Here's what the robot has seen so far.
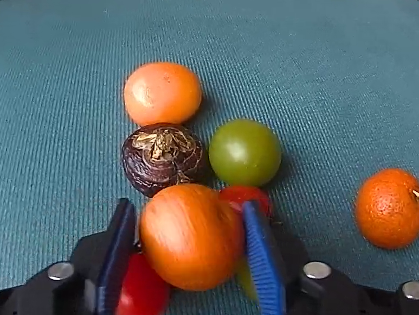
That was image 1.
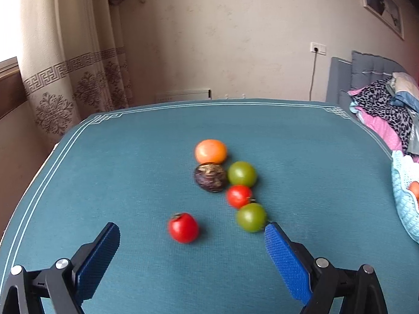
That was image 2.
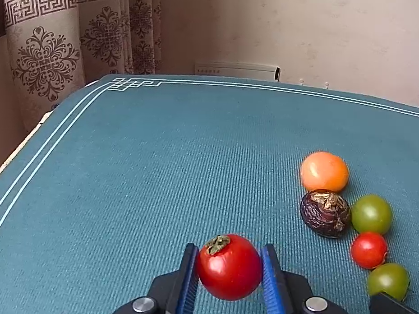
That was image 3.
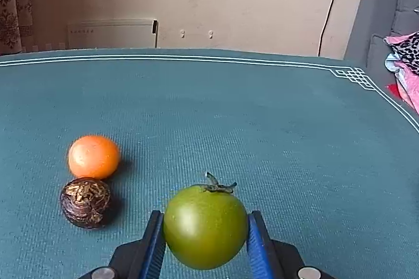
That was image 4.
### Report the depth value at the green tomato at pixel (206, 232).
Approx. 4.1 in

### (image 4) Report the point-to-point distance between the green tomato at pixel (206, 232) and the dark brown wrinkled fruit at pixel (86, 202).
Approx. 4.7 in

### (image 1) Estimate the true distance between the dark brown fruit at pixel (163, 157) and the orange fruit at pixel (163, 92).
Approx. 1.4 in

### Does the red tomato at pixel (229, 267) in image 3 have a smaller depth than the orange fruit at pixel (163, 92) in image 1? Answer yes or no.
Yes

